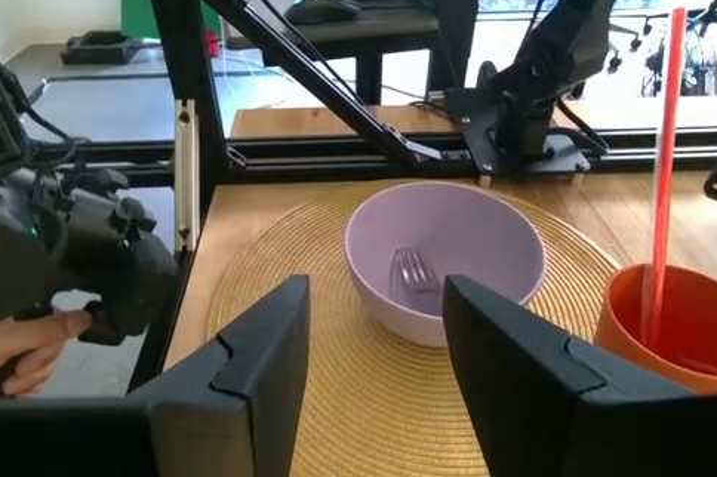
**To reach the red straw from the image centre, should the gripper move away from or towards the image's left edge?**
away from

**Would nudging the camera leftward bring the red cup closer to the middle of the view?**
no

